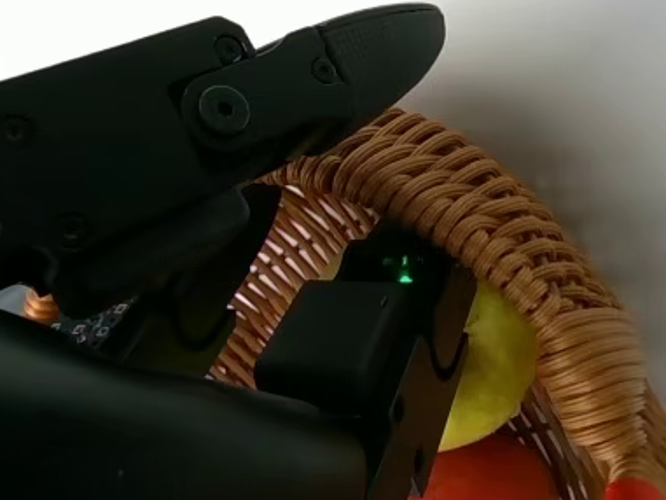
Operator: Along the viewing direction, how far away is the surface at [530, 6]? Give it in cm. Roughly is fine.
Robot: Looks like 17 cm.
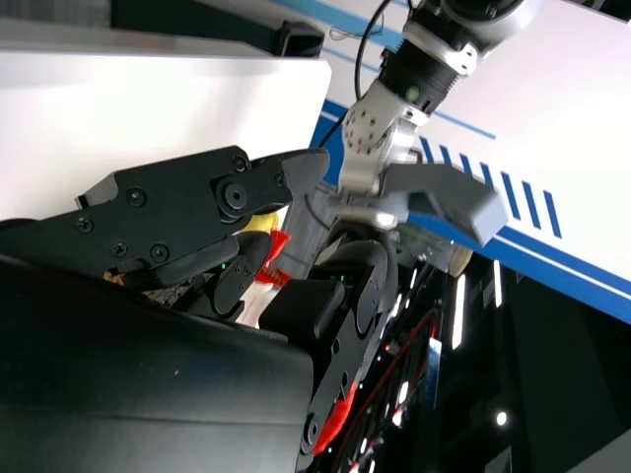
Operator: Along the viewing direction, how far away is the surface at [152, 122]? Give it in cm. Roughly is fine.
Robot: Looks like 28 cm.
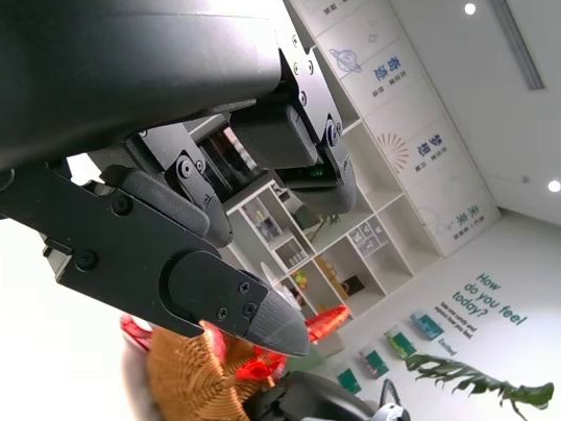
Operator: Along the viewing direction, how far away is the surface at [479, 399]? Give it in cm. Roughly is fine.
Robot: Looks like 252 cm.
